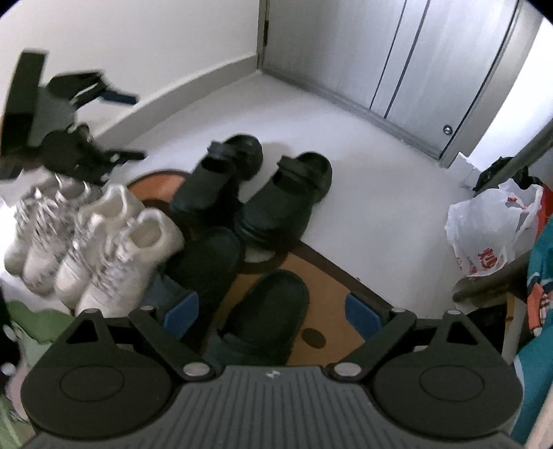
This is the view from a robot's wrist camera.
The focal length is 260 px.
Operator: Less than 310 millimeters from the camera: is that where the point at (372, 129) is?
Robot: no
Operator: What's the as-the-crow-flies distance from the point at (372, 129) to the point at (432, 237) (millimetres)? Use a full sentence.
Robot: Going straight from the point at (372, 129) to the point at (432, 237) covers 363 millimeters.
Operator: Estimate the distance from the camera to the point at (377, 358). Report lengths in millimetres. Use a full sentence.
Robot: The photo places the point at (377, 358) at a depth of 60 millimeters.
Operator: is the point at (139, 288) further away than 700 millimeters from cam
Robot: no
